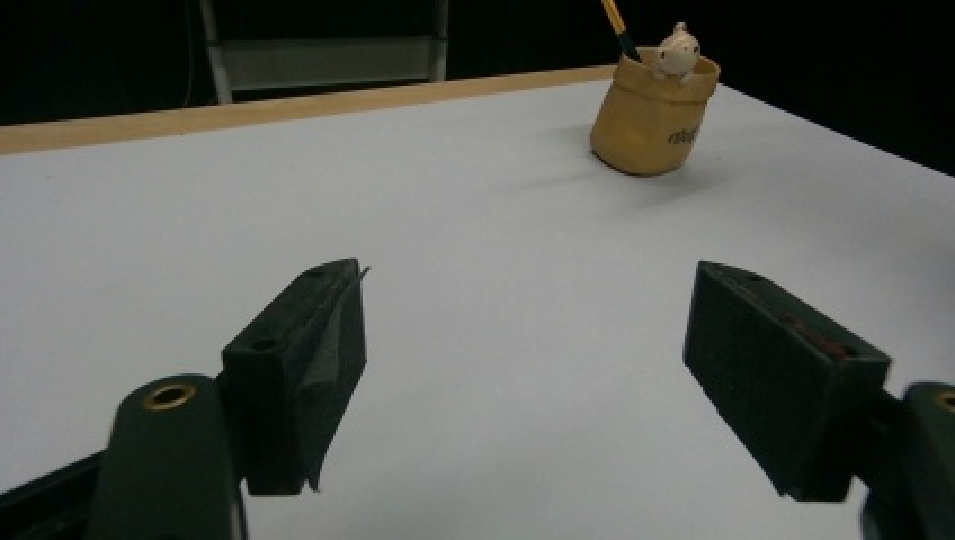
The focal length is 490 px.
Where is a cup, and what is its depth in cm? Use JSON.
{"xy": [652, 120], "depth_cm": 35.4}
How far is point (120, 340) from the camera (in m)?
0.207
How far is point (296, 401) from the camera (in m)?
0.068
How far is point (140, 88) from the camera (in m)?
1.461
